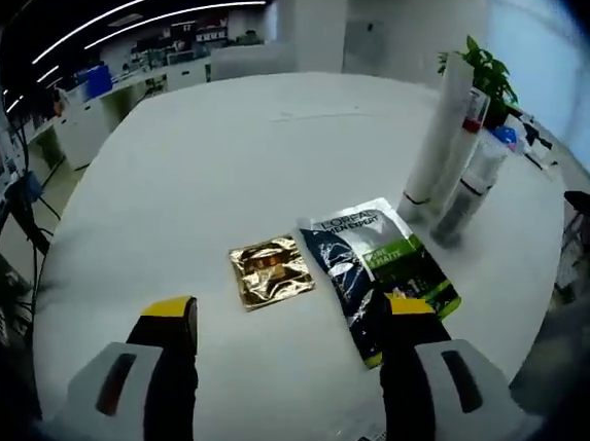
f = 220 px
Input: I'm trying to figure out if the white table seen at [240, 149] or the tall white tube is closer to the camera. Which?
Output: tall white tube
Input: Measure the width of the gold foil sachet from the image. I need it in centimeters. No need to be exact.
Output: 6
